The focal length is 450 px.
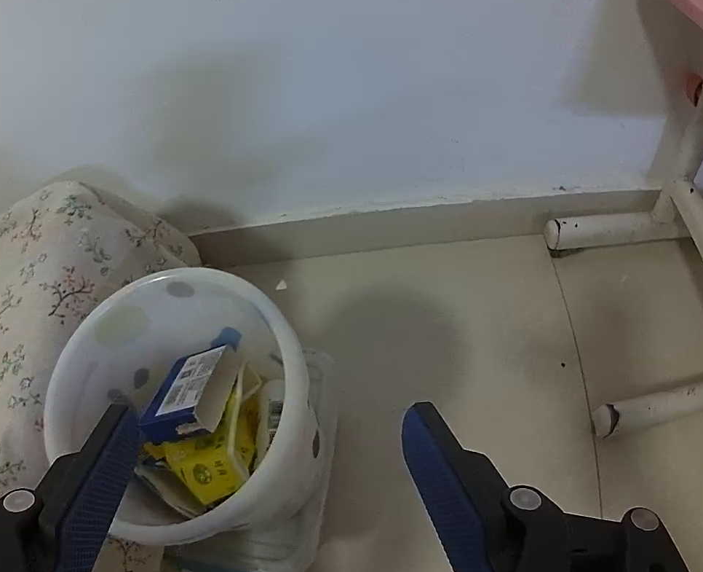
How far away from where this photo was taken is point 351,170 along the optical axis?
0.56 meters

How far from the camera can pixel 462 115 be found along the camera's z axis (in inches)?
19.28

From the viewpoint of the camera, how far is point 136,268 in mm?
395

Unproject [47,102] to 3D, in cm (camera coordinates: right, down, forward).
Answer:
(-35.8, -23.0, 42.1)

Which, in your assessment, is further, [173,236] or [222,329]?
[173,236]

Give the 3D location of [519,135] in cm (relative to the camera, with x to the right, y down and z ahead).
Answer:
(21.4, -18.4, 51.1)

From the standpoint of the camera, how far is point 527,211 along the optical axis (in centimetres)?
60.5

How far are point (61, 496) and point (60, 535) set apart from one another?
10mm

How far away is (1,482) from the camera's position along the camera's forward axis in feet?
0.70

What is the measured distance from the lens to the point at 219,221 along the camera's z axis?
620 millimetres

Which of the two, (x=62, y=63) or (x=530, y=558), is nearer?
(x=530, y=558)

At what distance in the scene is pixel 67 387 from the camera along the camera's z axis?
0.880 ft

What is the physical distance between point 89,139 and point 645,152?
0.75m

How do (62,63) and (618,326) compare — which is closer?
(62,63)

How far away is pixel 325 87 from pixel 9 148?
43.6 centimetres

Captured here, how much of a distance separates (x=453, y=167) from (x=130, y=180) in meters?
0.43

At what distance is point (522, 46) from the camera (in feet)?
1.35

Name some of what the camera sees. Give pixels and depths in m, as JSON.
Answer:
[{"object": "bin", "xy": [196, 281], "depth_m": 0.299}]
